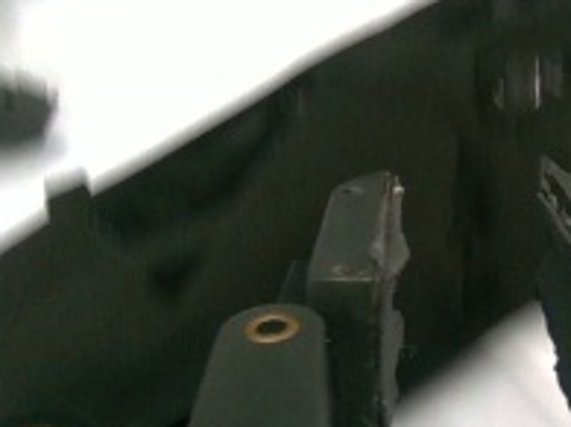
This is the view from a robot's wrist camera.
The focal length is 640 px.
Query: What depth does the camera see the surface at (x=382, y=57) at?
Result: About 17.5 centimeters.
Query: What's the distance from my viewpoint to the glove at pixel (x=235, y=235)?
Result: About 15.0 centimeters.
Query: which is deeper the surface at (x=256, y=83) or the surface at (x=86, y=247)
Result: The surface at (x=256, y=83).
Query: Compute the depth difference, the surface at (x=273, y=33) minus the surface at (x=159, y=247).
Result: About 5.0 centimeters.
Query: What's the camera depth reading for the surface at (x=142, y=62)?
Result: About 21.0 centimeters.
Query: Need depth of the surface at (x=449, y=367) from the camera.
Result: About 12.3 centimeters.
